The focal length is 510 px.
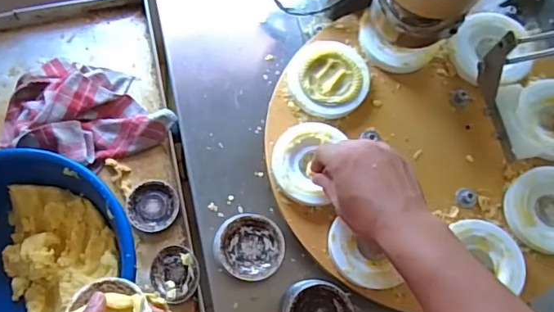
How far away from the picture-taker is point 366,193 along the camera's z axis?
0.483 meters

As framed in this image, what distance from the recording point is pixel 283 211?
0.613m

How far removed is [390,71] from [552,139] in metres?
0.202

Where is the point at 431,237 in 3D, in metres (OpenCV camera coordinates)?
(0.130, 0.069, 0.455)

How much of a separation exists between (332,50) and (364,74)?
50 millimetres

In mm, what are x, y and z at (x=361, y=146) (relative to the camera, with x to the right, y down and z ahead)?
(81, -9, 518)

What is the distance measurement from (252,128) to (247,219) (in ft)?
0.493

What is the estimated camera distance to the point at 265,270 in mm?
577

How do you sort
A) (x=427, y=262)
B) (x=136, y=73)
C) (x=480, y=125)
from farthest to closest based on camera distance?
(x=136, y=73)
(x=480, y=125)
(x=427, y=262)

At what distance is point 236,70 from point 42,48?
322 millimetres

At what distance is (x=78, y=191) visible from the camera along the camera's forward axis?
2.078 ft

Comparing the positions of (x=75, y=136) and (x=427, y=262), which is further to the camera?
(x=75, y=136)

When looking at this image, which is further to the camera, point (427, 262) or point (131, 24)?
point (131, 24)

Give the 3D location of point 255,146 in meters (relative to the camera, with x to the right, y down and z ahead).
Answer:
(-0.031, -0.013, 0.689)

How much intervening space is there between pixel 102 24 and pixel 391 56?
17.39 inches

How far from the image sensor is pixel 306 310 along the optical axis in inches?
23.18

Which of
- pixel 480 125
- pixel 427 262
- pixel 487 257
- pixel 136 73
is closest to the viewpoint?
pixel 427 262

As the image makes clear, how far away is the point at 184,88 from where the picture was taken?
0.702m

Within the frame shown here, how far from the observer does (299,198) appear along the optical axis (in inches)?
23.80

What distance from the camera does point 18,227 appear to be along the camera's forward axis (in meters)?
0.663

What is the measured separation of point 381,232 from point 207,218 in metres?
0.252

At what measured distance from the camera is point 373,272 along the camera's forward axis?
57.0 cm
